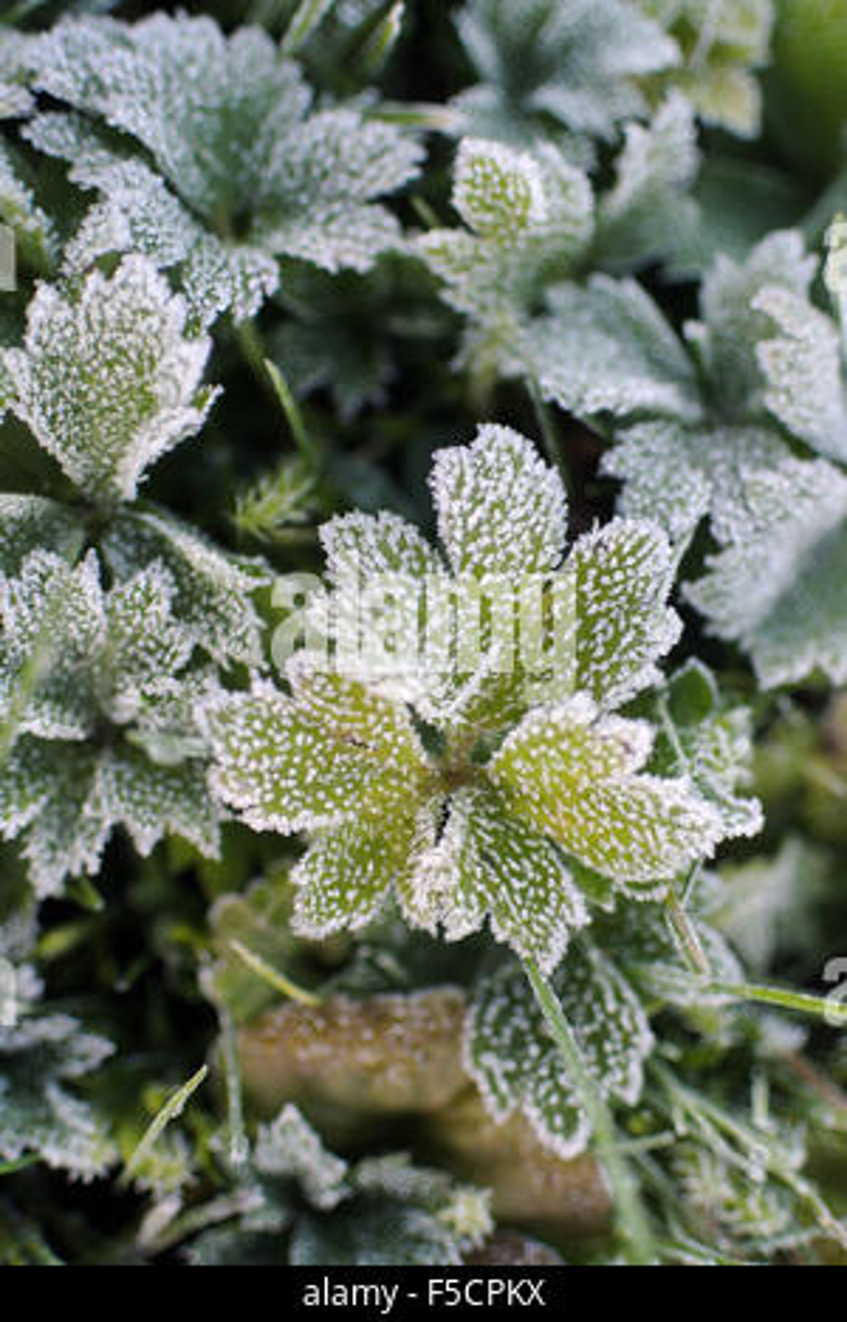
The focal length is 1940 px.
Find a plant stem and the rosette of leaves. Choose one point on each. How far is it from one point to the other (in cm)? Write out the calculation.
Plant stem: pixel (599, 1122), depth ≈ 21.5 cm
Rosette of leaves: pixel (470, 727), depth ≈ 23.4 cm
Gap in the image plane ≈ 4.5 cm
Depth gap = 23.4 − 21.5 = 1.9 cm
Total distance = √(gap in the image plane² + depth gap²) = √(4.5² + 1.9²) = 4.9 cm
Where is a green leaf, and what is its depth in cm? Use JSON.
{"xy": [215, 156], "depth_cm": 25.5}
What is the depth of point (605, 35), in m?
0.270
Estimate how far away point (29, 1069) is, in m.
0.261
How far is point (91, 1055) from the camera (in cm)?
26.3
